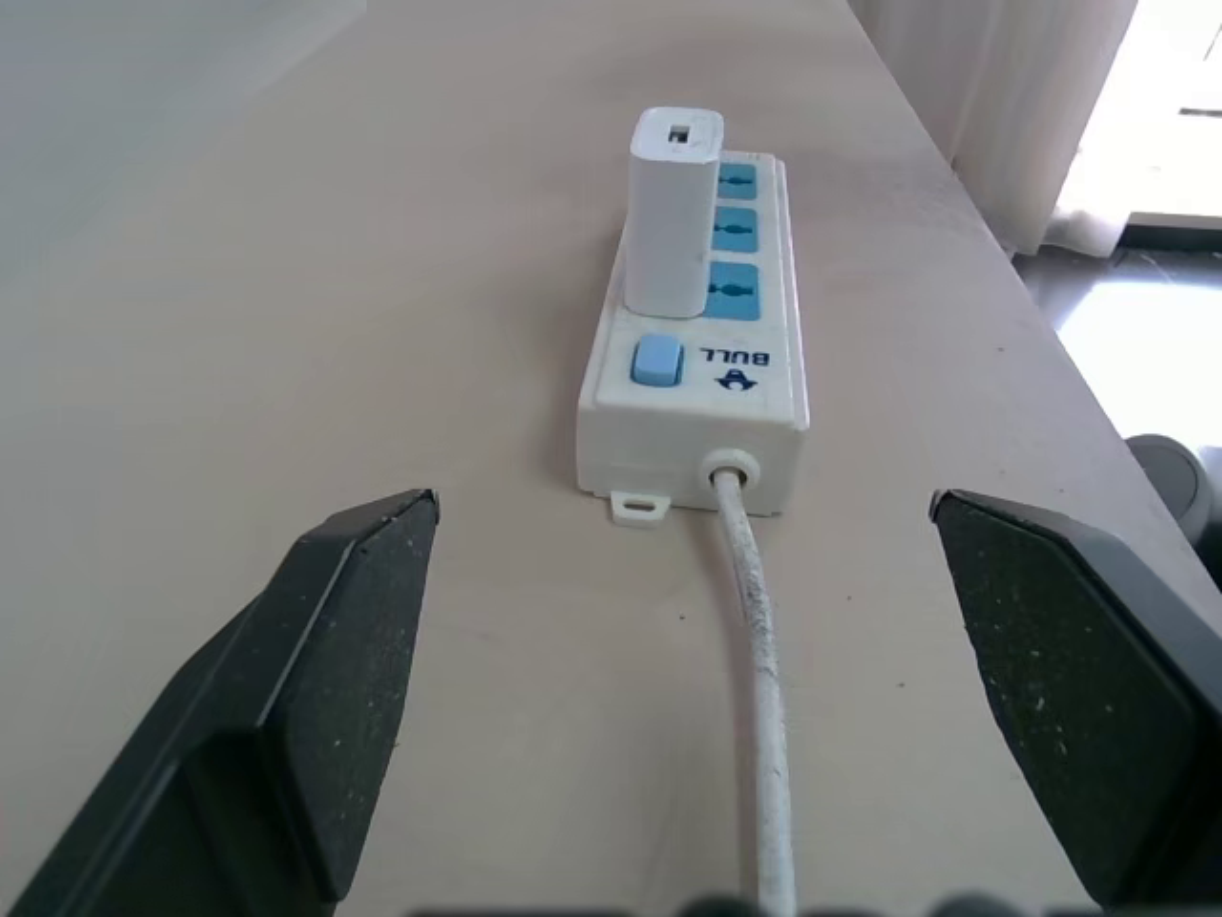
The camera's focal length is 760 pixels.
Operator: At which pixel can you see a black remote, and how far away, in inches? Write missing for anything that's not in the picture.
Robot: missing
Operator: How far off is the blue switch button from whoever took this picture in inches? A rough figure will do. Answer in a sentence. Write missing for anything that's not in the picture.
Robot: The blue switch button sits about 7 inches away.
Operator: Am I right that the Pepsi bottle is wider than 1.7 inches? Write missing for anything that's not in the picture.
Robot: missing
